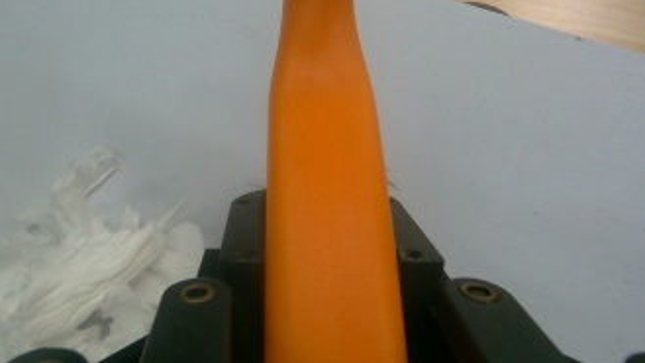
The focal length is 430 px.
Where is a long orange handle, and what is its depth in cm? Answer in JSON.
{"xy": [336, 356], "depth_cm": 6.6}
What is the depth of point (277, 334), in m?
0.07
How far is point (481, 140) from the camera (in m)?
0.19
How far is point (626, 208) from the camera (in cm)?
16.9
